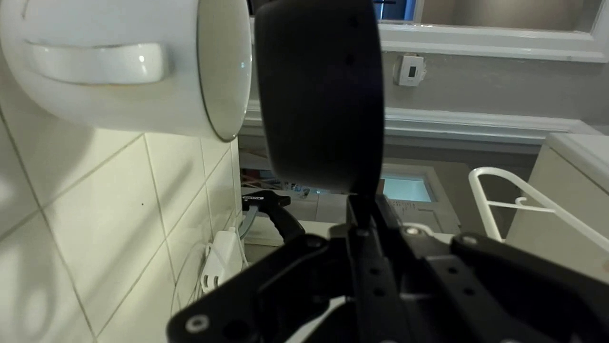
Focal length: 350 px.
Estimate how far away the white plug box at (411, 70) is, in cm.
138.9
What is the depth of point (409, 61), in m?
1.444
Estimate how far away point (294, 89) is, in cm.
11.9
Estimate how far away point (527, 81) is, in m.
1.399
